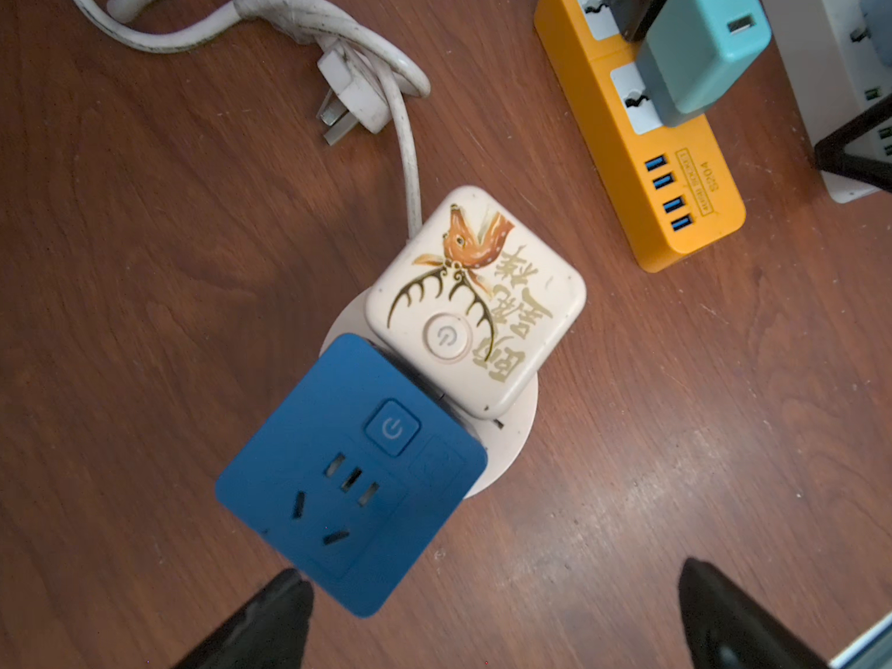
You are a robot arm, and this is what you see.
Right now, the teal plug at 700,47 is 20 cm from the gripper tips.
Lining my fingers up with the blue socket adapter at 355,474 takes a sideways move of 4 cm left.
To point right at the cream deer-print adapter at 475,298, I need to shift 1 cm left and 5 cm up.
The blue socket adapter at 355,474 lies ahead of the gripper tips, along the gripper axis, by 3 cm.
